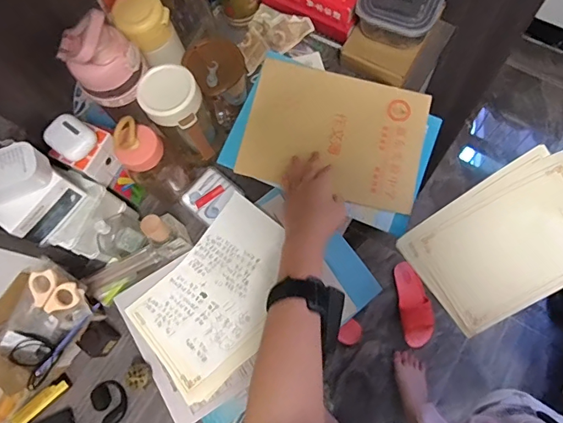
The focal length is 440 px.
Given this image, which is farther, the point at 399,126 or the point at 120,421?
the point at 399,126

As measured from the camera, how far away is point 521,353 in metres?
1.229

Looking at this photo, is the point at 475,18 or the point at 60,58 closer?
the point at 60,58

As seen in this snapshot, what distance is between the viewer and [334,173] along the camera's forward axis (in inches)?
24.57

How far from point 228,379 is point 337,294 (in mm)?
193

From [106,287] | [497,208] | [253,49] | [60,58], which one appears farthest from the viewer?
[253,49]

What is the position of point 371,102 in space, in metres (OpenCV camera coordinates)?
(0.137, -0.165, 0.643)

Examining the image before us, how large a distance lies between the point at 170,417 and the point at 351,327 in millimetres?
824

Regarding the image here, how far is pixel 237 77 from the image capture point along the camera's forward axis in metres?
0.605

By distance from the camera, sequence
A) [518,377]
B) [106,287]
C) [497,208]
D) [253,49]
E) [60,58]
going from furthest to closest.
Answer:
[518,377]
[253,49]
[106,287]
[497,208]
[60,58]

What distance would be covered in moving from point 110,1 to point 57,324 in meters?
0.397

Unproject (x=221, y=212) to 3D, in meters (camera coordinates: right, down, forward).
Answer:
(-0.081, -0.001, 0.598)

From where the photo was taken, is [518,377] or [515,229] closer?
[515,229]

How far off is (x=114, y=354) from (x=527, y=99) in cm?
144.4

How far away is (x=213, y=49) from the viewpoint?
58.6cm

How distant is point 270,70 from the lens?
2.104 ft

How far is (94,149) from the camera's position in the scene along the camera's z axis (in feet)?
1.733

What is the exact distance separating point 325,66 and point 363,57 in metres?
0.069

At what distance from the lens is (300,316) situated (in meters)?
0.413

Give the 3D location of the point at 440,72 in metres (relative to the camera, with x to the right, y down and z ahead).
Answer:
(0.313, -0.274, 0.831)

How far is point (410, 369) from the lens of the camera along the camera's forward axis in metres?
1.243

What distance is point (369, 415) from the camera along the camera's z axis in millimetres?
1229

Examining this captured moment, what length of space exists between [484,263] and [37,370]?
571 mm
